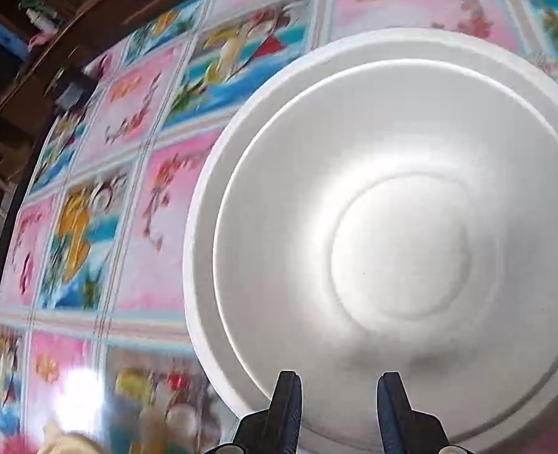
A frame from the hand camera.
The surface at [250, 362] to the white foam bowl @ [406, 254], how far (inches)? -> 3.1 in
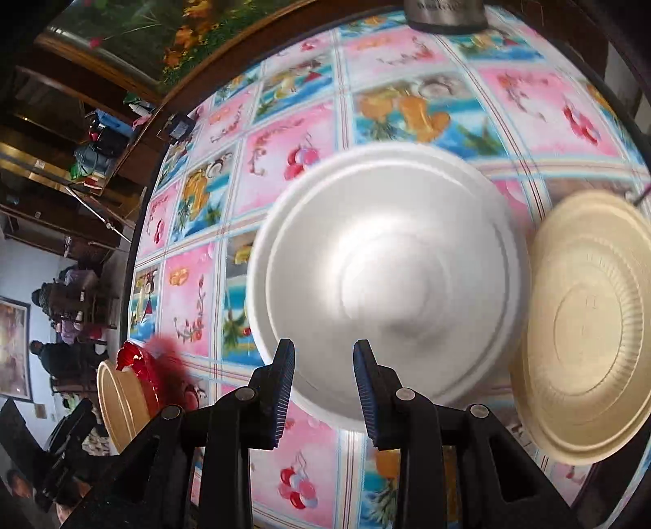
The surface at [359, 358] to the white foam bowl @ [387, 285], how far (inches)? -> 2.7 in
